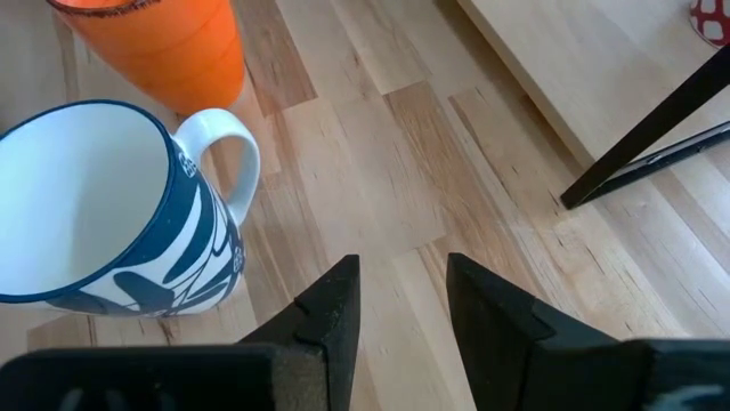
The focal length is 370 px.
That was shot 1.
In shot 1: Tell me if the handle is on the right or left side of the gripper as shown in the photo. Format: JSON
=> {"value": "left"}
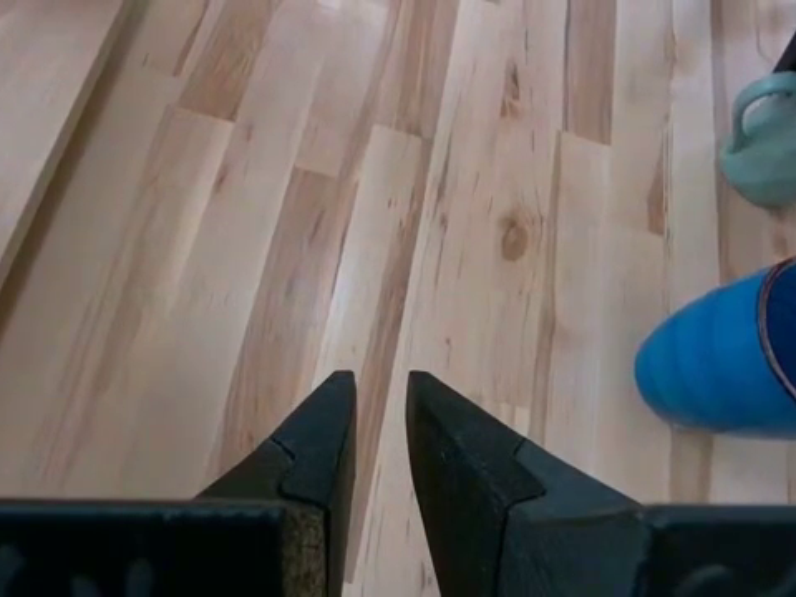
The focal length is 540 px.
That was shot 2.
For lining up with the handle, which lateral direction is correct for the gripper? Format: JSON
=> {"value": "right"}
